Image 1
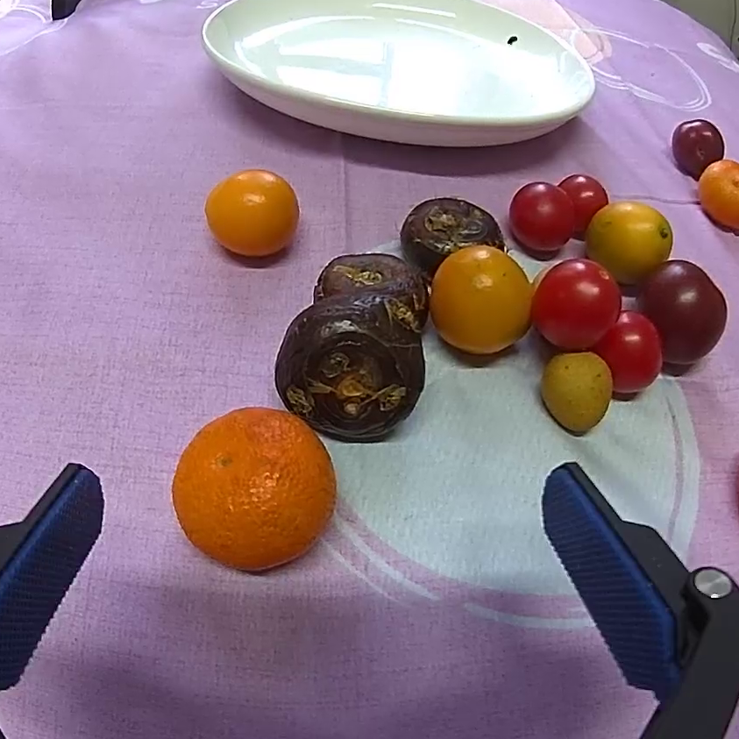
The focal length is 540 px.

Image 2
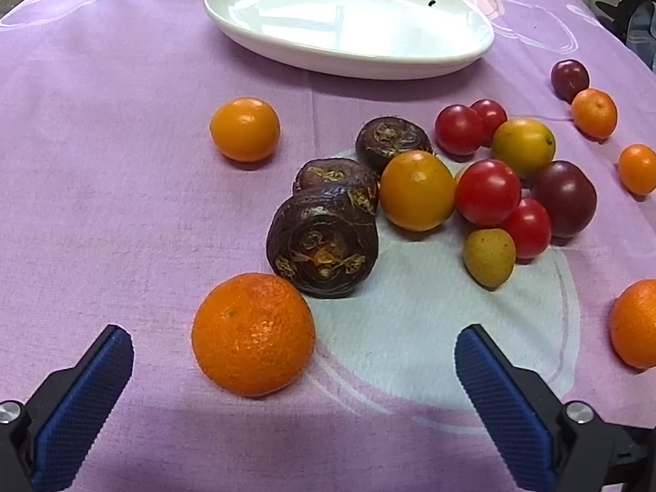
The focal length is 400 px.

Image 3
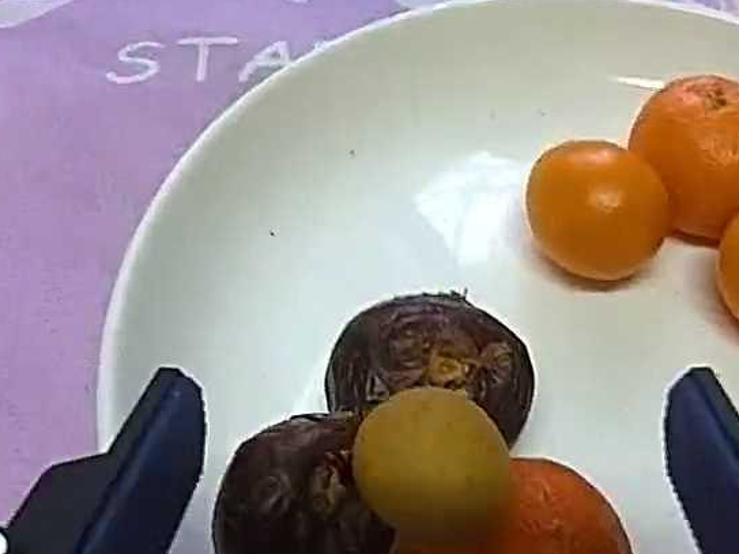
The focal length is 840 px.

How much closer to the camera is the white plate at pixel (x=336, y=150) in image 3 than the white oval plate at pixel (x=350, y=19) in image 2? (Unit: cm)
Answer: 9.8 centimeters
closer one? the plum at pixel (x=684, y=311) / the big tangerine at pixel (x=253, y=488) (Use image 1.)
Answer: The big tangerine
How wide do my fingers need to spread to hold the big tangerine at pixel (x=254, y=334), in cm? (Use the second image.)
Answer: 4.3 centimeters
